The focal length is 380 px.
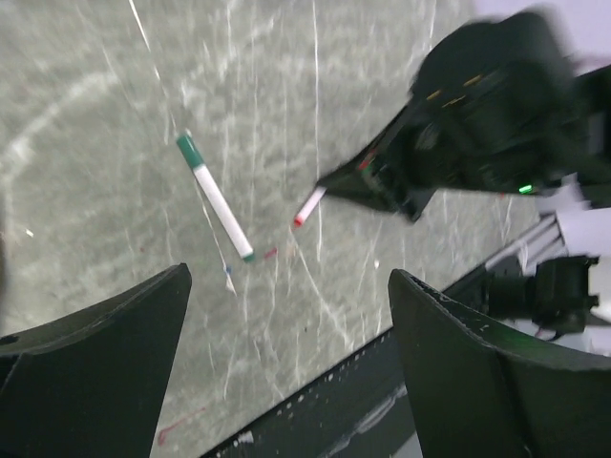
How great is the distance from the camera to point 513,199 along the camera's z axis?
2.071 feet

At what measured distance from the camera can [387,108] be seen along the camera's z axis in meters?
0.480

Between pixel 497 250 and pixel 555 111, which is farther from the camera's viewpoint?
pixel 497 250

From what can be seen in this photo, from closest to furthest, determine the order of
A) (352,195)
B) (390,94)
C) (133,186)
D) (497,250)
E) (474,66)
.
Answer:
(474,66) < (133,186) < (352,195) < (390,94) < (497,250)

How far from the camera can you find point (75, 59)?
11.20 inches

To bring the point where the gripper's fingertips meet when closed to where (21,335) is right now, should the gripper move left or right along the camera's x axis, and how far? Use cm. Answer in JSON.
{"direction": "left", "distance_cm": 5.5}

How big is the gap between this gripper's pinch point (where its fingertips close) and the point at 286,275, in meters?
0.214

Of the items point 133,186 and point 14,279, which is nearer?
point 14,279

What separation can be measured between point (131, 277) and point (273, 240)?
0.129 metres

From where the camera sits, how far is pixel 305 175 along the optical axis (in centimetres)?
39.1

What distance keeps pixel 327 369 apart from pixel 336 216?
0.522 feet

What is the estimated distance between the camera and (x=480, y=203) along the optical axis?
572 mm

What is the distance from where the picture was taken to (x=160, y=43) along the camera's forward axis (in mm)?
324

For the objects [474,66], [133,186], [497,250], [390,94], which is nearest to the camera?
[474,66]

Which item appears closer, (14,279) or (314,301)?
(14,279)

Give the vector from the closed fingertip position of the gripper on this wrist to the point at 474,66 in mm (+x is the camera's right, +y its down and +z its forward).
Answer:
(93, -103, 41)

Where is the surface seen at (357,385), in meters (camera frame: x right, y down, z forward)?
(0.055, 0.160, 0.387)

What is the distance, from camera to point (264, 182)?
0.362 meters

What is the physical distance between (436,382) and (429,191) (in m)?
0.256

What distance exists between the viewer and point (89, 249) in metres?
0.271

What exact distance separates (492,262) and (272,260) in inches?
14.80

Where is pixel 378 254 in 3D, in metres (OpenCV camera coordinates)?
(0.086, 0.026, 0.433)

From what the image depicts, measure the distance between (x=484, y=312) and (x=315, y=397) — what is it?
286mm

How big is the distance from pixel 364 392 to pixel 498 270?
0.304 m

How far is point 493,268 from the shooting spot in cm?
55.4

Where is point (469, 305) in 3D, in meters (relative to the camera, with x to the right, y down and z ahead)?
(0.222, 0.100, 0.501)

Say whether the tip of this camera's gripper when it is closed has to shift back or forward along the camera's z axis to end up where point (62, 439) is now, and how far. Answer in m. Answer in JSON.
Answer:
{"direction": "back", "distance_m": 0.075}
